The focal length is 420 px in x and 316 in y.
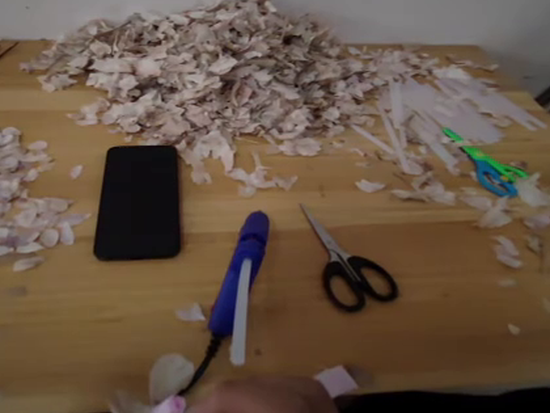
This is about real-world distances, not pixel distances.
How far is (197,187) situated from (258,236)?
13.1 centimetres

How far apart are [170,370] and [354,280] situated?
8.74 inches

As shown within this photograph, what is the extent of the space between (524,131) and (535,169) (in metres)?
0.079

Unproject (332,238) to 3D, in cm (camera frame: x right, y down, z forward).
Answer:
(5.4, 3.8, 45.1)

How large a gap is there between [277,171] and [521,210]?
26.8 centimetres

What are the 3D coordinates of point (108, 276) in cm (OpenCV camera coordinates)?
(-15.1, 8.2, 39.1)

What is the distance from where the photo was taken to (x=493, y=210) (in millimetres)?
507

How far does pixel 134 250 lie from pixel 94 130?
0.678ft

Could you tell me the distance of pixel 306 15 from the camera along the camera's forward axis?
559mm

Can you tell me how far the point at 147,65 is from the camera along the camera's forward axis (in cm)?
44.9

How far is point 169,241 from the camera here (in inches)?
15.97

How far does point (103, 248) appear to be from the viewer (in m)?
0.392

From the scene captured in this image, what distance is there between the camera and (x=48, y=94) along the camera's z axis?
19.11 inches

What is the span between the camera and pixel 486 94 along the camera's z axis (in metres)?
0.625

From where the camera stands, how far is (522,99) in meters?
0.640

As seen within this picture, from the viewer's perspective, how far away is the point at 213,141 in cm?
47.1

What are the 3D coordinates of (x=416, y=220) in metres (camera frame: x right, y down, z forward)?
(0.143, 0.014, 0.480)

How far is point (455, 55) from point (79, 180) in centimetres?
63.0
